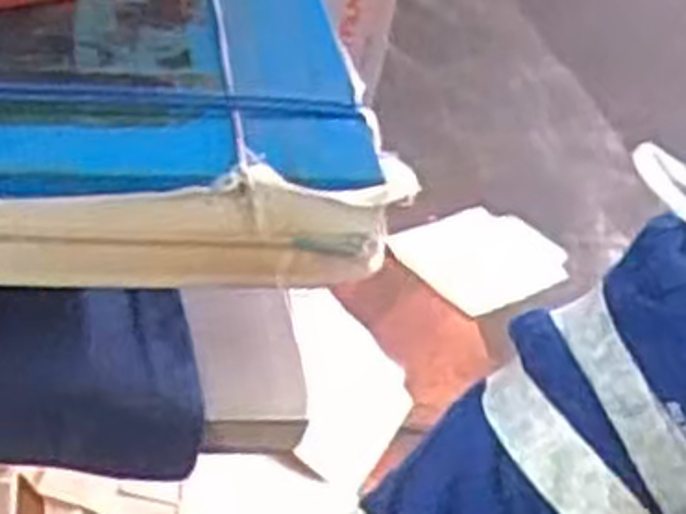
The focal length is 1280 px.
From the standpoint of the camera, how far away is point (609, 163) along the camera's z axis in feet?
8.447

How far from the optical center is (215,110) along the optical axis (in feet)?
1.643

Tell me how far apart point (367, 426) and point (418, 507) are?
1570mm

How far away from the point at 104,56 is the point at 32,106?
0.053m

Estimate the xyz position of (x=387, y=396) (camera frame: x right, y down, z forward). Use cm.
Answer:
(6.6, 21.4, 198.1)

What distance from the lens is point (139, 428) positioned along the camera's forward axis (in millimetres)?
559

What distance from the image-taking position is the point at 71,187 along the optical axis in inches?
17.83

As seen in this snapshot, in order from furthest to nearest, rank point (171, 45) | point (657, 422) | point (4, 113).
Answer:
point (171, 45), point (4, 113), point (657, 422)

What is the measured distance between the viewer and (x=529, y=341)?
1.254ft

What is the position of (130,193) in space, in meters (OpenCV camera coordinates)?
(-0.077, -0.023, 0.459)

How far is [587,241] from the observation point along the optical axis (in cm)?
235.1

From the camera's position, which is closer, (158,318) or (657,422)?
(657,422)

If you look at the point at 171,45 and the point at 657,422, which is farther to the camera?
the point at 171,45

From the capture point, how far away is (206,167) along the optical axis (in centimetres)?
46.5

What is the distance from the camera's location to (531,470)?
37.1cm

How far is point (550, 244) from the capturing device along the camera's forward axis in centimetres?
240.9

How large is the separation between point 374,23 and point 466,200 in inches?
31.29

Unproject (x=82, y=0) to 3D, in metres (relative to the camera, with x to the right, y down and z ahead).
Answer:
(-0.113, -0.112, 0.554)

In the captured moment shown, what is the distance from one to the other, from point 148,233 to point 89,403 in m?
0.113

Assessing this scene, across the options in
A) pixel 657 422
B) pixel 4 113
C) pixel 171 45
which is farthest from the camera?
pixel 171 45

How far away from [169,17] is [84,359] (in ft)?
0.503

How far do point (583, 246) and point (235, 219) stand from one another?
1.929 meters

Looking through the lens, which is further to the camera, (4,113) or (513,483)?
(4,113)
